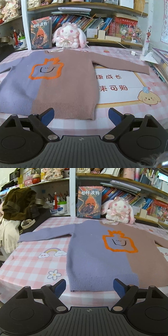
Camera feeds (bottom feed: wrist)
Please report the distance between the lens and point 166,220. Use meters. 0.618
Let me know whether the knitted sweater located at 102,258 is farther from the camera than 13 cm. yes
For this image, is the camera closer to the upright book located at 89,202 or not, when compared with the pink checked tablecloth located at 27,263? no
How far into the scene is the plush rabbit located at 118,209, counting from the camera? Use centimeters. 55.5
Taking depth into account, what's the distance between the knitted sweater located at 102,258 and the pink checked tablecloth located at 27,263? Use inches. 9.9
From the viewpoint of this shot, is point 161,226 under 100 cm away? yes
